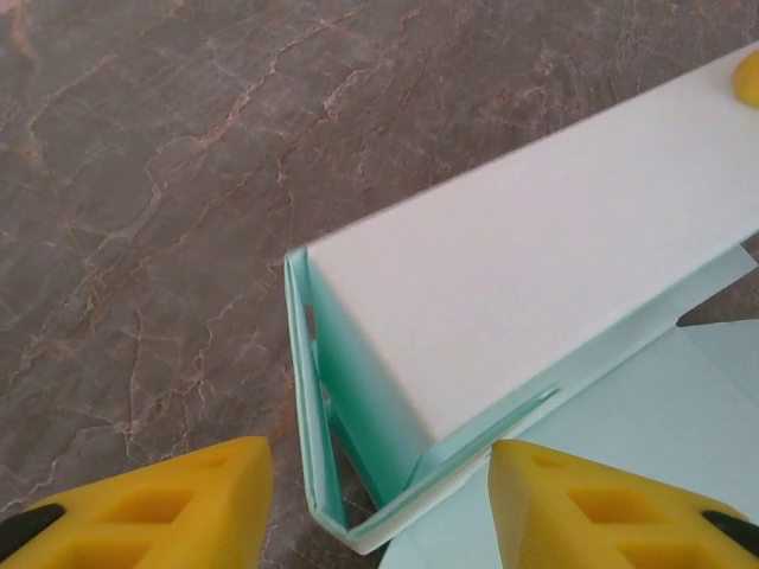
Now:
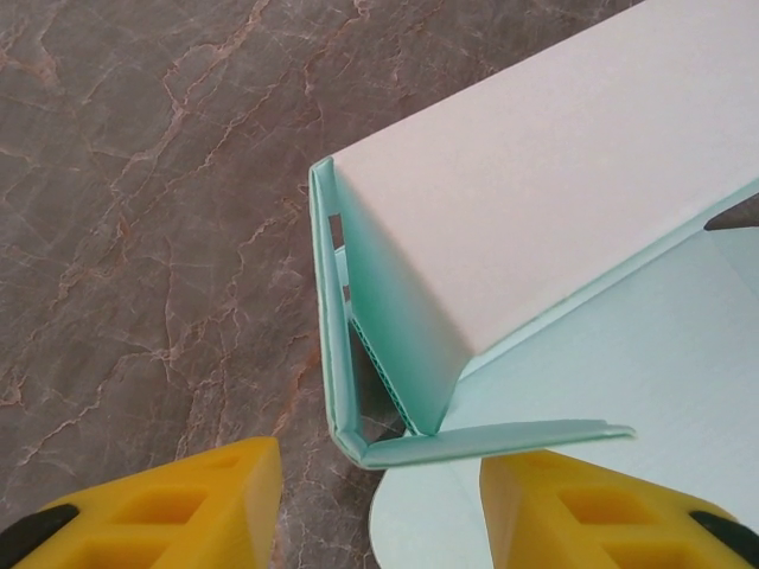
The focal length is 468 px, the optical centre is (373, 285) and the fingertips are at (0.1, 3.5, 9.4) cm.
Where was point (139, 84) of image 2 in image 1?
[121, 168]
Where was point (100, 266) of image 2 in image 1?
[67, 338]
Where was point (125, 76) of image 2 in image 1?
[108, 160]
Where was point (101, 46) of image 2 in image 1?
[88, 134]
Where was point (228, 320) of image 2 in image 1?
[193, 393]
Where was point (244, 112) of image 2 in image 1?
[220, 196]
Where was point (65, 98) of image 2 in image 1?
[49, 179]
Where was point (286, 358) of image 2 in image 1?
[249, 431]
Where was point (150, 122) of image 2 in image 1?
[129, 203]
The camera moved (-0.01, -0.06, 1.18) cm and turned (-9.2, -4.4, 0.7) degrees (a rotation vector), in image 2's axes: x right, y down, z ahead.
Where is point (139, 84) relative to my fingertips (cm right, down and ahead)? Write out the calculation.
Match in image 1: (121, 168)
Lens distortion: small
With the camera's turn undone = (121, 168) rotated by (9.2, 4.4, -0.7) degrees = (152, 93)
Disparity in x = 152 - 139 = 13 px
Pixels from centre = 152 - 373 = -221 px
Depth = (focal length × move right - pixels from centre × move ahead) / disparity = (468 × (-0.01) - (-221) × 1.18) / 13 = (-4.68 - (-260.78)) / 13 = 256.1 / 13 = 19.7 cm
Right of the camera ≈ -10.0 cm
Down from the camera ≈ -8.6 cm
Offset = (right, down, depth) - fingertips = (-10.0, -8.6, 19.7) - (0.1, 3.5, 9.4) = (-10.1, -12.1, 10.3) cm
Between the fingers? no
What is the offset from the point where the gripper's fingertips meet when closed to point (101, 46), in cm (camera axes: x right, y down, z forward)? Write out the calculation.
Match in image 1: (88, 134)
Lens distortion: small
With the camera's turn undone = (88, 134) rotated by (9.2, 4.4, -0.7) degrees = (116, 58)
Disparity in x = 116 - 101 = 15 px
Pixels from centre = 116 - 373 = -257 px
Depth = (focal length × move right - pixels from centre × move ahead) / disparity = (468 × (-0.01) - (-257) × 1.18) / 15 = (-4.68 - (-303.26)) / 15 = 298.58 / 15 = 19.9 cm
Right of the camera ≈ -11.7 cm
Down from the camera ≈ -10.3 cm
Offset = (right, down, depth) - fingertips = (-11.7, -10.3, 19.9) - (0.1, 3.5, 9.4) = (-11.8, -13.8, 10.5) cm
Between the fingers? no
